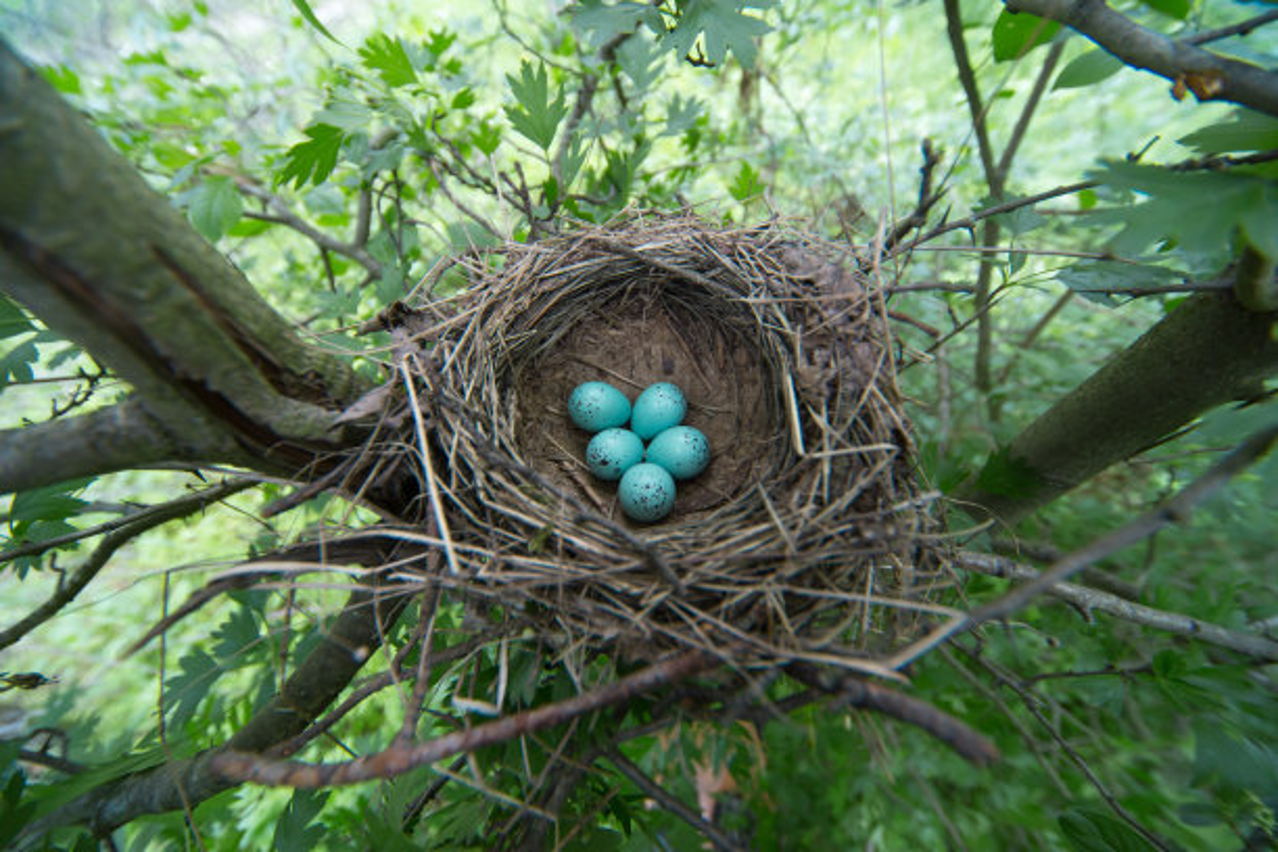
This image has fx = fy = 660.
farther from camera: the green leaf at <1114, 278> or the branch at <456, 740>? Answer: the green leaf
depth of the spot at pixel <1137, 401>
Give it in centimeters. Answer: approx. 25.6 centimeters
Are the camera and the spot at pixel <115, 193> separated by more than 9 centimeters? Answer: yes
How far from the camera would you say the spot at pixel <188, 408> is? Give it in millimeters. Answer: approx. 191 millimeters
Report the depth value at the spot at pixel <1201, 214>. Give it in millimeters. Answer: approx. 191 millimeters
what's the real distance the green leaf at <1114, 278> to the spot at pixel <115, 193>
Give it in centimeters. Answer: approx. 33.4 centimeters
